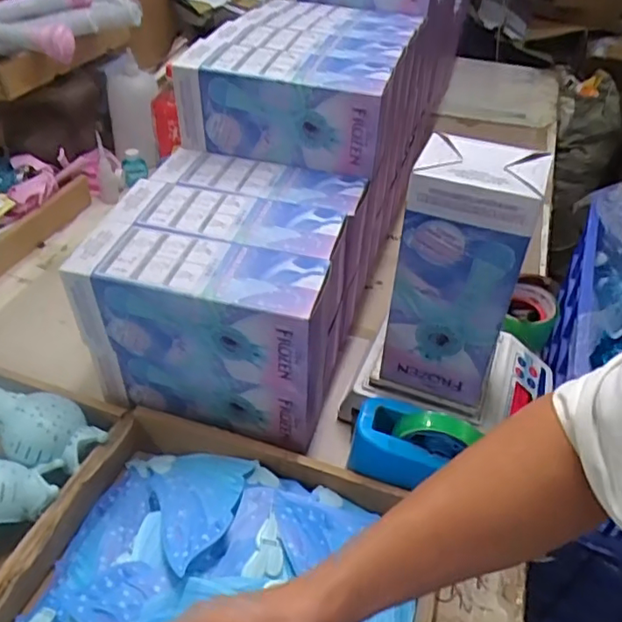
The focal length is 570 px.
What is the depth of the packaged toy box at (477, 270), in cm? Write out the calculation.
Edges: (492, 142), (419, 394)
Physical size: about 26.0 cm
Size in pixels = sqrt((492 - 419)^2 + (394 - 142)^2) = 262 px
Depth = focal length * physical size / size in pixels = 570 * 26.0 / 262 = 56.6 cm
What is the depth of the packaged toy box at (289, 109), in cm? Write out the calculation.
Edges: (174, 89), (379, 123)
Physical size: about 25.6 cm
Size in pixels = sqrt((379 - 174)^2 + (123 - 89)^2) = 208 px
Depth = focal length * physical size / size in pixels = 570 * 25.6 / 208 = 70.2 cm
